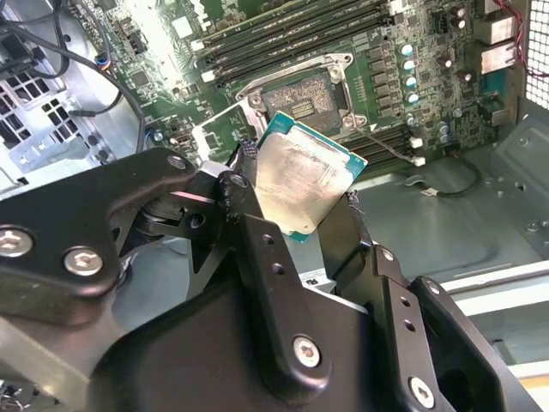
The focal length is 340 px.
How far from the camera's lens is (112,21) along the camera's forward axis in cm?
26.2

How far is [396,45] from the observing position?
267 mm

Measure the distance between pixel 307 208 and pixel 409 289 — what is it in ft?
0.187

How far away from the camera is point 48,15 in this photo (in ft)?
0.842

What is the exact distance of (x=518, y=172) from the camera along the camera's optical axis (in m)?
0.242

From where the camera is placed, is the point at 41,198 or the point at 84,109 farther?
the point at 84,109

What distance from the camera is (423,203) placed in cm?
29.3

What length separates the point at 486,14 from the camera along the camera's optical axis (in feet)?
0.790

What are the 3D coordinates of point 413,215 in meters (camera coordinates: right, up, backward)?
(0.118, -0.009, -0.287)

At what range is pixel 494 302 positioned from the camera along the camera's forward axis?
21.8 cm

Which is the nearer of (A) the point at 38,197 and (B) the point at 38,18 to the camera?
(A) the point at 38,197

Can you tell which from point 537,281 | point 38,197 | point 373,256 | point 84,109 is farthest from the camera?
point 84,109

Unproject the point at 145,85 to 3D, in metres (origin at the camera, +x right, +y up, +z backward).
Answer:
(-0.109, 0.102, -0.290)

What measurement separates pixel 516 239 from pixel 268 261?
0.739 feet

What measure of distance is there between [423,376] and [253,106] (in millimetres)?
257

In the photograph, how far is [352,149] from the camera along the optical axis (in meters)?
0.319

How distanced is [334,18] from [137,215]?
0.232 m

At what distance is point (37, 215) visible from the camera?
6.4cm

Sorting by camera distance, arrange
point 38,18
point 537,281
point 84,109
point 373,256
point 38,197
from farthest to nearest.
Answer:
1. point 84,109
2. point 38,18
3. point 537,281
4. point 373,256
5. point 38,197

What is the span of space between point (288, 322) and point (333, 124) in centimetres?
26.0

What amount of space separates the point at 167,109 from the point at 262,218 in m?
0.239

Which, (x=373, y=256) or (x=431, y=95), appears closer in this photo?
(x=373, y=256)

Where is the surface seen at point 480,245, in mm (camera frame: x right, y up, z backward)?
(147, -29, -238)
